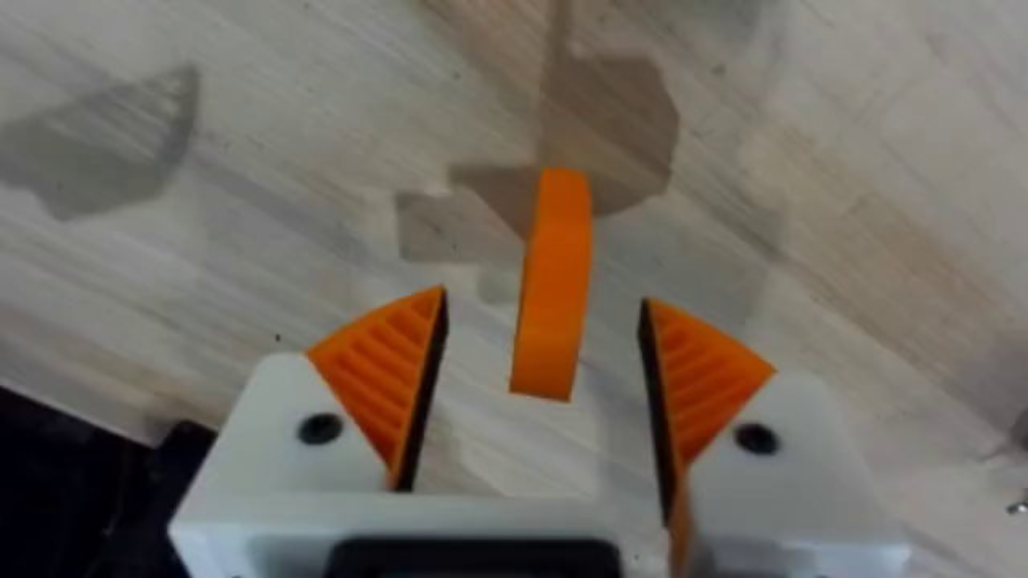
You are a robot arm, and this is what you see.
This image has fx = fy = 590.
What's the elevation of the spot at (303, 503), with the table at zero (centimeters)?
16.2
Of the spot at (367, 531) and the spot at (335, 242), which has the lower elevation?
spot at (335, 242)
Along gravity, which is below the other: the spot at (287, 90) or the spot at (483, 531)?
spot at (287, 90)
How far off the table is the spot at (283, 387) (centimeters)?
12.9
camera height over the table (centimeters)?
21.8
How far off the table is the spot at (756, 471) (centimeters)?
14.7
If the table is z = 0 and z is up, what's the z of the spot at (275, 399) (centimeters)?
13.3
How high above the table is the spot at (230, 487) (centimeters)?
15.7
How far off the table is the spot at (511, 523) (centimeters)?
16.6
